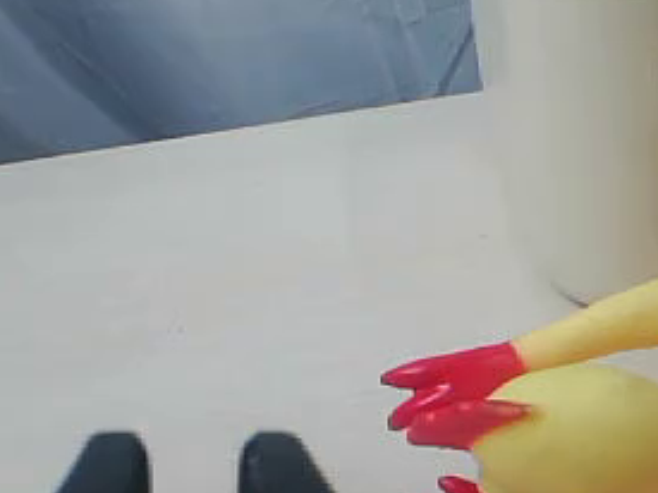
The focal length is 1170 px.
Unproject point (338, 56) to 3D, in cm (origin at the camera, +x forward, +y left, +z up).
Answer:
(84.9, -0.7, 13.7)

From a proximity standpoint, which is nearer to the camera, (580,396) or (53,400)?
(580,396)

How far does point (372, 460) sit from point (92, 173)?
30.6 cm

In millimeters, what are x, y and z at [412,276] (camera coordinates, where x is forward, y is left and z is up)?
(532, -37, -13)

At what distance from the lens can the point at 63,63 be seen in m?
0.91

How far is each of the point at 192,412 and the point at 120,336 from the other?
7.0cm

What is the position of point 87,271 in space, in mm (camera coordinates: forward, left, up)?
(570, 118, -13)

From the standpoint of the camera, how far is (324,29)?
0.84 m

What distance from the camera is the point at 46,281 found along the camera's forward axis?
568 mm

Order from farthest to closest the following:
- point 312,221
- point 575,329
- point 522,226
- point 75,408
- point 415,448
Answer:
point 312,221, point 522,226, point 75,408, point 415,448, point 575,329

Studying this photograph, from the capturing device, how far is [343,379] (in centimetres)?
47.2

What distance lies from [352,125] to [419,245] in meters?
0.15

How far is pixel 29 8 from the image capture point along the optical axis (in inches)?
34.62

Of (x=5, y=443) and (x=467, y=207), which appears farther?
(x=467, y=207)

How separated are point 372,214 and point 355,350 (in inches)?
4.52

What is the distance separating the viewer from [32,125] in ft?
3.15

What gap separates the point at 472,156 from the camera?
627mm

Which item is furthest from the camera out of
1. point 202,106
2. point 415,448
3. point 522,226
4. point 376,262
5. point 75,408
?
point 202,106

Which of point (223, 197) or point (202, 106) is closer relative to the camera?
point (223, 197)

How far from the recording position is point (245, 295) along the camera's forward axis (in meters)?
0.53

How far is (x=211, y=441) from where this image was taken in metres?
0.45

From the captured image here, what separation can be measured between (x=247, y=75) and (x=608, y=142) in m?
0.47

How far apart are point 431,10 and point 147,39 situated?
0.692ft
